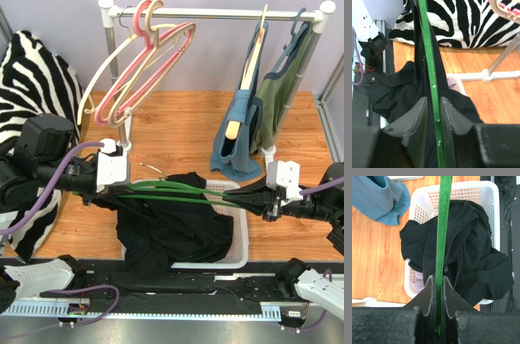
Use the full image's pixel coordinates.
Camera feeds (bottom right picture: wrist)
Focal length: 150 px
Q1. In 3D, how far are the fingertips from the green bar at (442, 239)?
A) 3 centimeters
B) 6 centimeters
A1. B) 6 centimeters

